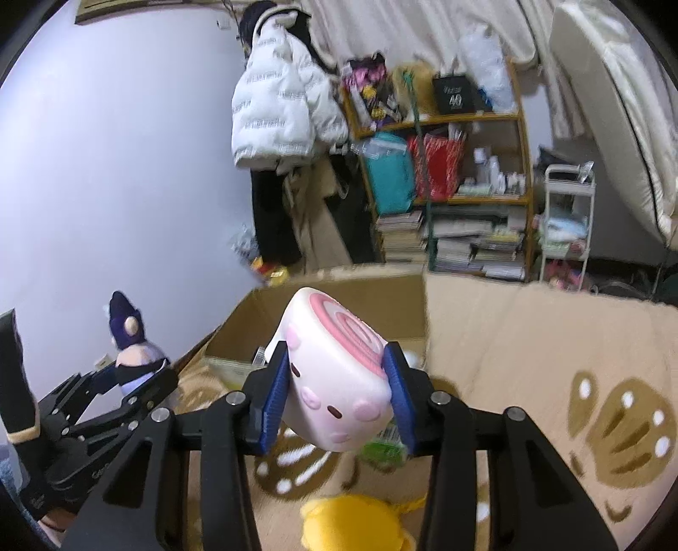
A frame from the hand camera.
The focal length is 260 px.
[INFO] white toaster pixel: White toaster not found.
[INFO] the surface at (x=238, y=246) observed depth: 1165 millimetres.
[INFO] pink swirl-roll plush in view: Yep.
[INFO] the surface at (x=242, y=325) range from camera: 346 millimetres.
